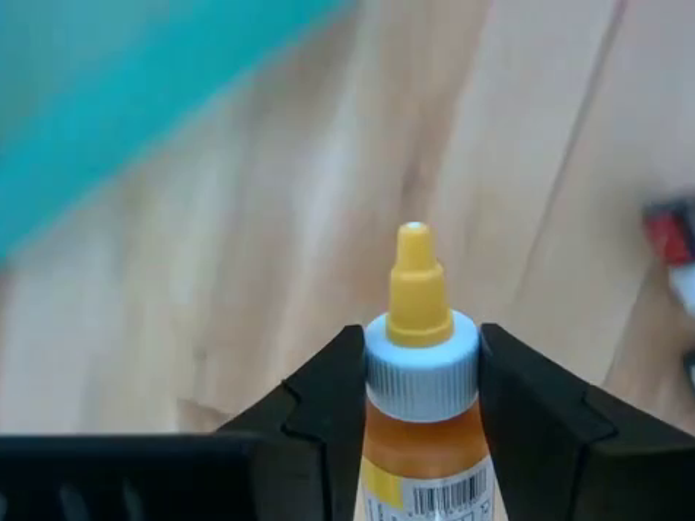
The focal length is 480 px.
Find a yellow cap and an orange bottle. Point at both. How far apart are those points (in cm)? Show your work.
Yellow cap: at (419, 323), depth ≈ 9.8 cm
Orange bottle: at (427, 469), depth ≈ 10.2 cm
Difference across the image ≈ 3.2 cm
Depth difference = 10.2 - 9.8 = 0.4 cm
Distance = √(difference across the image² + depth difference²) = √(3.2² + 0.4²) = 3.2 cm
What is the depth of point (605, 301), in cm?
18.4
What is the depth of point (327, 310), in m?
0.20
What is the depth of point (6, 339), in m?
0.22
